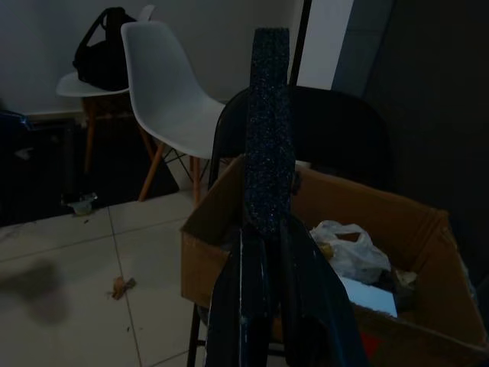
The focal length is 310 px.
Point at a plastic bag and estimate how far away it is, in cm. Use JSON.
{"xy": [357, 260], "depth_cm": 57.5}
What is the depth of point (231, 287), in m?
0.08
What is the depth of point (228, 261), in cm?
8.7
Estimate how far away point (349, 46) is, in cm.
79.3
